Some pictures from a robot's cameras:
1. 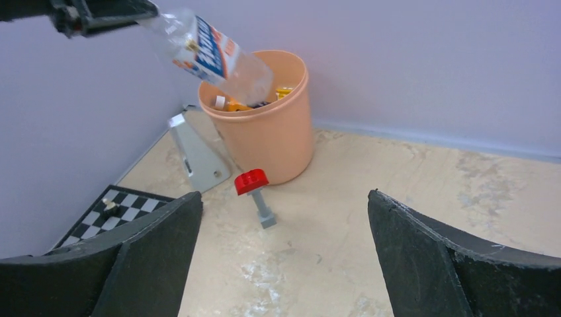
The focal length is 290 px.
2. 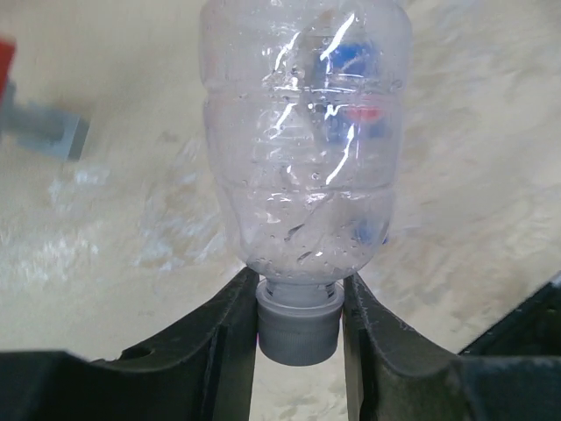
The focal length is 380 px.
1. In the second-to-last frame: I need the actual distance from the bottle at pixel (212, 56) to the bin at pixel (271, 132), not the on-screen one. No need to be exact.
9 in
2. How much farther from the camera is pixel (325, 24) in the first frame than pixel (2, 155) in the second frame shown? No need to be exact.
13 in
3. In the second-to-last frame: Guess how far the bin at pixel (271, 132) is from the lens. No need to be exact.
22 in
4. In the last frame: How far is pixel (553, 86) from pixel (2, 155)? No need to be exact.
22 in
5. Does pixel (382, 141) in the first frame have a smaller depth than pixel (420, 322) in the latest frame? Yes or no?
No
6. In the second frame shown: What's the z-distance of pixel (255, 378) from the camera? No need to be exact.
14 in
